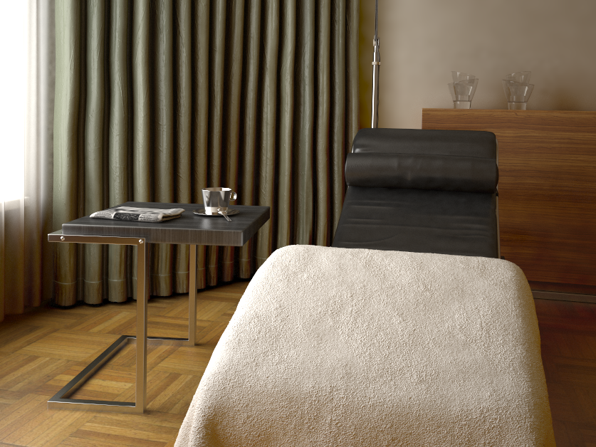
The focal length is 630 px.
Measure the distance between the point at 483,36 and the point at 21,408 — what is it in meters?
2.75

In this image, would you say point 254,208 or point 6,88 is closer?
point 254,208

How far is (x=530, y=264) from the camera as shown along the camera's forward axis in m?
3.00

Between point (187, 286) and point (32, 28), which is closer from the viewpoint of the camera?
point (32, 28)

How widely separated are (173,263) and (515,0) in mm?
2231

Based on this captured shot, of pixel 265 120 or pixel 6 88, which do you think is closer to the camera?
pixel 6 88

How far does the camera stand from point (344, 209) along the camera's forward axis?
93.9 inches

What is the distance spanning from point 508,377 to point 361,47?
268 cm

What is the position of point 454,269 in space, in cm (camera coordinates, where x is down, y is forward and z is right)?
(10, 140, 35)

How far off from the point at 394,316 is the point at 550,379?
1.09 m

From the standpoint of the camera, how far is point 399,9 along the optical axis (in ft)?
11.1

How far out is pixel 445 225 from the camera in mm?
2242

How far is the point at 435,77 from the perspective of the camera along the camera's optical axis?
11.1 feet

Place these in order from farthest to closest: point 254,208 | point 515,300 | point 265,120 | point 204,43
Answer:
point 265,120
point 204,43
point 254,208
point 515,300

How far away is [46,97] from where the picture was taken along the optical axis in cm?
262

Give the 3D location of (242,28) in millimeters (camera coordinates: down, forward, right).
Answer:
(-937, 2959, -270)

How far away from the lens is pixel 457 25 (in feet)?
10.9

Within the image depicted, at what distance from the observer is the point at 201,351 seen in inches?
90.8

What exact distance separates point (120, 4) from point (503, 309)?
2.09 m

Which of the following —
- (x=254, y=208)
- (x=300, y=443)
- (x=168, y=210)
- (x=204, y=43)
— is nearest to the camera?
(x=300, y=443)

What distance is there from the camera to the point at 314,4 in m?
3.10

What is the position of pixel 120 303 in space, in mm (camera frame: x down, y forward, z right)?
(347, 2853, -778)

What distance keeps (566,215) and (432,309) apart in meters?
1.93
